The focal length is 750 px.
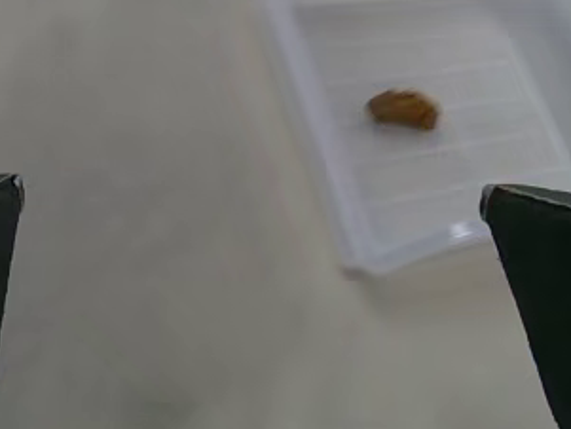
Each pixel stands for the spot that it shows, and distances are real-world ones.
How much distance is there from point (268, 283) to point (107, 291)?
0.042 m

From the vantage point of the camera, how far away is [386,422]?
0.620 feet

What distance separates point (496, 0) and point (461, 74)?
0.130 feet

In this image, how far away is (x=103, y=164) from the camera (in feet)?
0.626

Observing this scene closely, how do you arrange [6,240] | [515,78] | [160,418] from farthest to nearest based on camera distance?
[515,78]
[160,418]
[6,240]

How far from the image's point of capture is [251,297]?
0.192 meters

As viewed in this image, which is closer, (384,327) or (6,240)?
(6,240)

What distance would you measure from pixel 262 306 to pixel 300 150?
48 mm

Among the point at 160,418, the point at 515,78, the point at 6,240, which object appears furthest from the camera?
the point at 515,78

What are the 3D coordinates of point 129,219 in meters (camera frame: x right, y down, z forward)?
(-0.039, 0.001, 0.188)

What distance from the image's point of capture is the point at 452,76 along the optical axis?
24.3 centimetres

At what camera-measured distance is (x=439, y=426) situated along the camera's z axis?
190mm

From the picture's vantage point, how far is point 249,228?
0.199m

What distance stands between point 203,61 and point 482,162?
0.293ft

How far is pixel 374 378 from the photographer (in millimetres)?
193

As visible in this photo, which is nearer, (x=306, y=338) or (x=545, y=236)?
(x=545, y=236)

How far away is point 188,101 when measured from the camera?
8.17 inches

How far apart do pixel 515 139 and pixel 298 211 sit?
8.0 centimetres

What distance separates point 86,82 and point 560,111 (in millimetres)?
155

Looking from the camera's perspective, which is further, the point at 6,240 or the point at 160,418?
the point at 160,418

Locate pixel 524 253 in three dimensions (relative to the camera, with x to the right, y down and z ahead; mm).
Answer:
(30, 5, 99)

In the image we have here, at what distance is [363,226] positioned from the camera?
0.671ft

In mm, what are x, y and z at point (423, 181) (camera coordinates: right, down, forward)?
(39, -10, 220)
